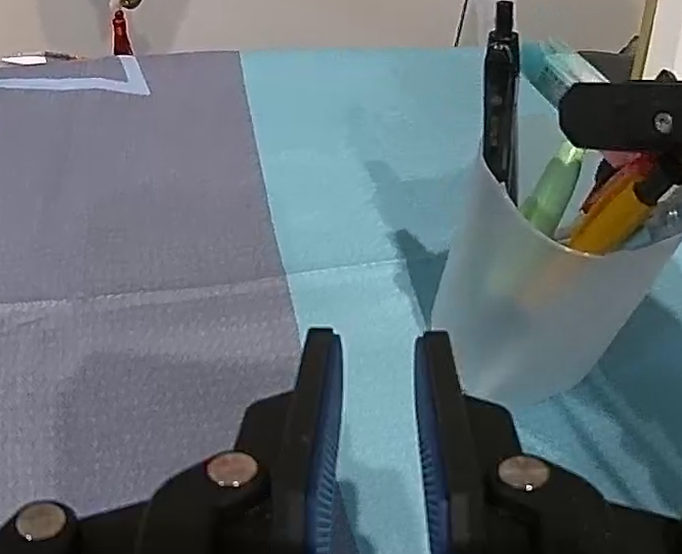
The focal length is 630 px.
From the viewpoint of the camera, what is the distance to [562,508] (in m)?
0.073

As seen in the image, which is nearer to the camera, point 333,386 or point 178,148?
point 333,386

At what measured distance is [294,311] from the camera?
26.4 centimetres

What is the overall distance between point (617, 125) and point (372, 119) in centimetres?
22.4

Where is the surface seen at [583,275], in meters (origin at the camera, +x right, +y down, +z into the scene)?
(0.071, 0.001, 0.176)

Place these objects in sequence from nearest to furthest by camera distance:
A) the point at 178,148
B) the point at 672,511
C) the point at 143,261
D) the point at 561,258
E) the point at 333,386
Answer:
the point at 333,386 < the point at 561,258 < the point at 672,511 < the point at 143,261 < the point at 178,148

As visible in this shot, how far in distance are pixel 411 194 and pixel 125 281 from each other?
14.8cm

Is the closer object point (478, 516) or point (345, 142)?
point (478, 516)

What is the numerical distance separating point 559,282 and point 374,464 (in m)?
0.095

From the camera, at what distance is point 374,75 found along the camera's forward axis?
386 millimetres

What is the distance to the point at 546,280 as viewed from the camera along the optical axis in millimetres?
183

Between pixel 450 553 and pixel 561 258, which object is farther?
pixel 561 258

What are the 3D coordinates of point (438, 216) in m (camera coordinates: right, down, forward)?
(0.048, -0.030, 0.308)

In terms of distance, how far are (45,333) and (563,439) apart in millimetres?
213

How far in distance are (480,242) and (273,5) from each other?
1.548 ft

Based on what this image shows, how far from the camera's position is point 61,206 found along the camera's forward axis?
0.285 metres

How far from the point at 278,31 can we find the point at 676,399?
517mm

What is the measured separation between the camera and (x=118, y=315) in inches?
9.86

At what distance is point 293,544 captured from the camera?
0.076m

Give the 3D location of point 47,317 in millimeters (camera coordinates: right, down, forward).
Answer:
(-123, 20, 244)

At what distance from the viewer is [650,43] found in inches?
12.13

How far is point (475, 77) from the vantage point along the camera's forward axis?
1.308 ft

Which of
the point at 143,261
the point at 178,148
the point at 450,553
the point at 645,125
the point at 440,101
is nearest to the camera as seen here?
the point at 450,553
